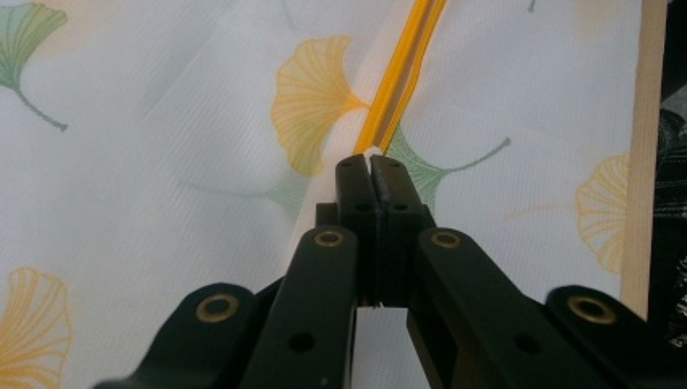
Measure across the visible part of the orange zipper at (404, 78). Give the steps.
Physical span ≈ 1.3 cm
Edges: (386, 71), (415, 83)
Apparent span = √((415 - 386)² + (83 - 71)²) = 31 px
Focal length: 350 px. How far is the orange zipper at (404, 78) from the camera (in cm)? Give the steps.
Distance = focal length × physical span / apparent span = 350 × 1.3 / 31 = 14.7 cm
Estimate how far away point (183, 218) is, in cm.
11.6
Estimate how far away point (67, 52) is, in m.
0.128
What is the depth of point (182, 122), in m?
0.125
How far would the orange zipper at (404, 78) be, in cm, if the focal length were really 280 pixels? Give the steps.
Distance = focal length × physical span / apparent span = 280 × 1.3 / 31 = 11.7 cm
